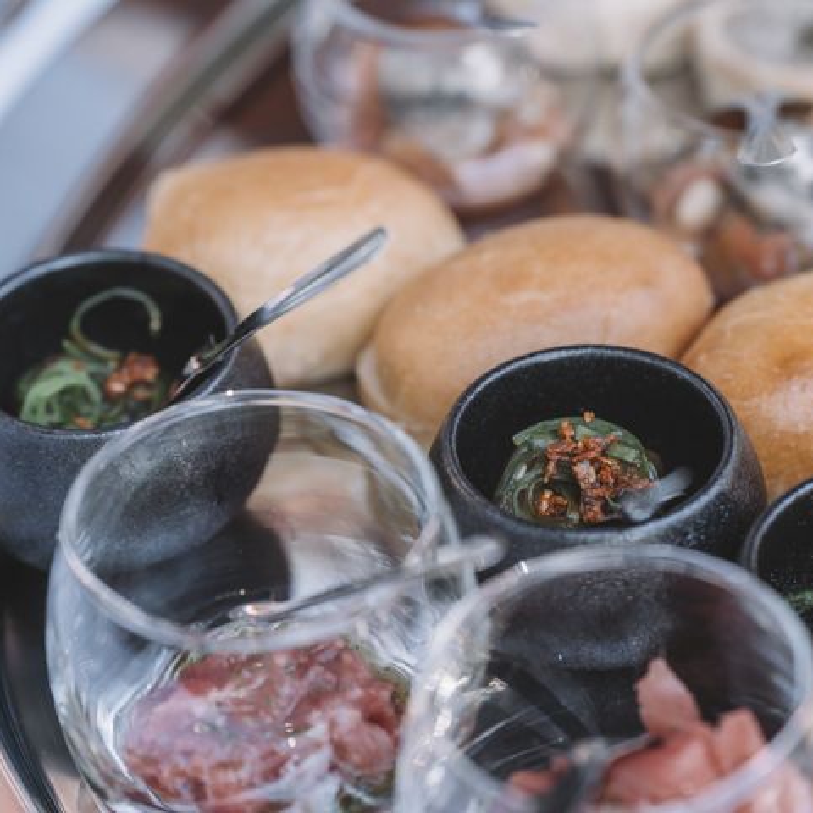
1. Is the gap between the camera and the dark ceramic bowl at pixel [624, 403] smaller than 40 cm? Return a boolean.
False
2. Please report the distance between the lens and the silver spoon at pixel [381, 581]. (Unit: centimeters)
42.6
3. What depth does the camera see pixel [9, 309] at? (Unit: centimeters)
53.0
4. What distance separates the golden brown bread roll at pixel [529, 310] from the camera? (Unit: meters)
0.534
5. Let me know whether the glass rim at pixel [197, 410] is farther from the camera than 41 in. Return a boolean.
False
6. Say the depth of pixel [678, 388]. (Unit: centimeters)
48.2
